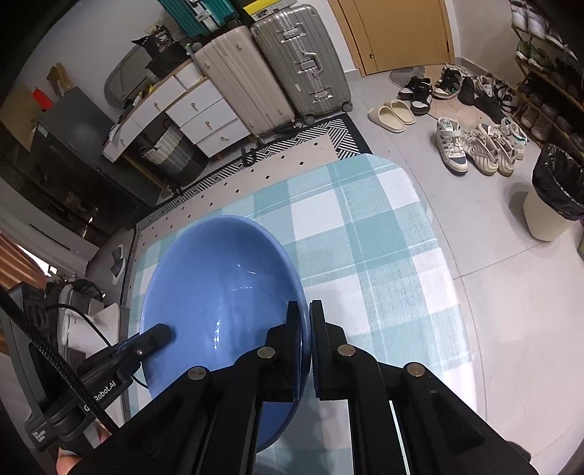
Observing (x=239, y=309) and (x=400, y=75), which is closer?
(x=239, y=309)

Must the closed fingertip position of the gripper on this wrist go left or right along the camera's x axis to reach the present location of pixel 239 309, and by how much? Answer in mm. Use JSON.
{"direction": "left", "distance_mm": 58}

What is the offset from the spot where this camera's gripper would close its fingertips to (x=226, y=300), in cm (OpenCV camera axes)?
(-7.1, 0.7, 6.7)

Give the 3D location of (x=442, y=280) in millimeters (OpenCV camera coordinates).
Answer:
(168, 33, 231)

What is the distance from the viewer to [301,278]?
1.009ft

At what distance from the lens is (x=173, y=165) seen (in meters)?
1.303

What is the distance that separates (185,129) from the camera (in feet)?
3.579

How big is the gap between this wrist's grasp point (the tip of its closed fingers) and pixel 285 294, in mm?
47

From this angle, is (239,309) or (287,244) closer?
(239,309)

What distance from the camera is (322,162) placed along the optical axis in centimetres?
101.5

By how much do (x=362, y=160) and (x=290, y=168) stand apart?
0.795m

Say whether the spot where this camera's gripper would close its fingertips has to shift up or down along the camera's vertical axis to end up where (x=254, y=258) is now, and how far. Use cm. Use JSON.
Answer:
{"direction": "up", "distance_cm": 3.2}

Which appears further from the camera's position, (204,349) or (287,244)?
(287,244)

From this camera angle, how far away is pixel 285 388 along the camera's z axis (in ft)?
0.212

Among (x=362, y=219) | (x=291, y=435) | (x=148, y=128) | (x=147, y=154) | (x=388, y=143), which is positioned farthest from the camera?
(x=148, y=128)

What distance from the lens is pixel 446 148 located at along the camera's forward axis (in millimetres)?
717

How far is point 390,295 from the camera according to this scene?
252 millimetres

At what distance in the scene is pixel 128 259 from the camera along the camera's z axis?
1488mm

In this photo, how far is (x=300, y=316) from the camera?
0.100 meters

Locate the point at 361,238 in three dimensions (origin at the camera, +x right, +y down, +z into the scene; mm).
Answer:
(81, -19, 297)

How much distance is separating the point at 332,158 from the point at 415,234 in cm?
85.1

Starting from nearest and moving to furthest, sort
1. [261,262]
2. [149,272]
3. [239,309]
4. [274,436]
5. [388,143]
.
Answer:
[274,436] → [261,262] → [239,309] → [149,272] → [388,143]

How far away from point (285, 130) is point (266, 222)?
108.4 centimetres

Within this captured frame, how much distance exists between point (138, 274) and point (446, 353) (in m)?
0.694

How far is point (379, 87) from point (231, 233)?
5.245ft

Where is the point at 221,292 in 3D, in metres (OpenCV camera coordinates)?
(-0.075, 0.036, 0.195)

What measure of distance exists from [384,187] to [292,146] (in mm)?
996
